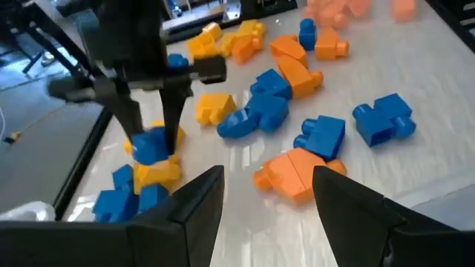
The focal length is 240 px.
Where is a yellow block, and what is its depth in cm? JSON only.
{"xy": [217, 104], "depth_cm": 44.1}
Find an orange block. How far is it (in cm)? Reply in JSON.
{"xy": [332, 48], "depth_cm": 44.3}
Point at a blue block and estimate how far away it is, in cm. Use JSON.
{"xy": [272, 85], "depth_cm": 42.5}
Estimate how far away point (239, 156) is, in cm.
39.7
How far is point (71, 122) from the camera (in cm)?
240.8
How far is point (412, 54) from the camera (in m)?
0.409
